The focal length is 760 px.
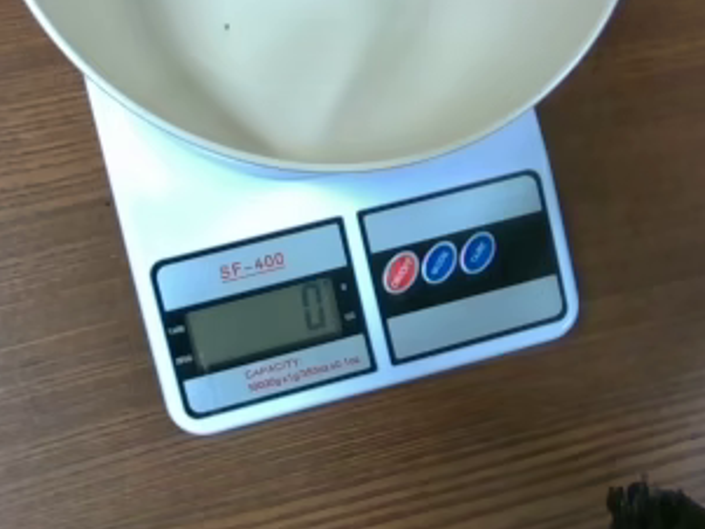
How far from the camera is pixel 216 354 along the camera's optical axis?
0.256 m

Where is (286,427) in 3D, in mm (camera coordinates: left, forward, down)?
(25, 278, 59)

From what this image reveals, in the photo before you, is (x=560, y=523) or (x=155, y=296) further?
(x=560, y=523)

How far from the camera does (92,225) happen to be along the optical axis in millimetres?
268

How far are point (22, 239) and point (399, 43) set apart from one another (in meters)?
0.149

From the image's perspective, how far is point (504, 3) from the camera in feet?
0.791

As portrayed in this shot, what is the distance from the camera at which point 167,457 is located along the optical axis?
0.882 feet

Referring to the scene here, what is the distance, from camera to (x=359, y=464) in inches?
11.09

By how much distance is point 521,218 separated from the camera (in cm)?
27.6

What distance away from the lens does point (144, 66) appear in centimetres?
22.7

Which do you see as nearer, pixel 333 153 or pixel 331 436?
pixel 333 153

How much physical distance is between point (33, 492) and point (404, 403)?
13.7cm

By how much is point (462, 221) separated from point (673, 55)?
4.78 inches

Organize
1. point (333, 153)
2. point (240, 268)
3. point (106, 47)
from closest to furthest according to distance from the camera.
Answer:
1. point (106, 47)
2. point (333, 153)
3. point (240, 268)

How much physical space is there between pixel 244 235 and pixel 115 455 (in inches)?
3.63

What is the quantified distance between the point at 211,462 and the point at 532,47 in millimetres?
175

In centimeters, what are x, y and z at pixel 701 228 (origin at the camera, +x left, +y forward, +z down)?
(-13.7, 31.3, -1.5)

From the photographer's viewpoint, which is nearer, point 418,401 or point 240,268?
point 240,268

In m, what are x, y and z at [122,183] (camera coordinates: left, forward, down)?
(0.077, 0.249, -0.027)

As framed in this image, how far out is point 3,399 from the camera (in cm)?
25.9

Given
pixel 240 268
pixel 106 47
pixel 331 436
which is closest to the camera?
pixel 106 47

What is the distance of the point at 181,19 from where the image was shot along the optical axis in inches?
9.39

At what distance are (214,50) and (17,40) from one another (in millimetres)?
84
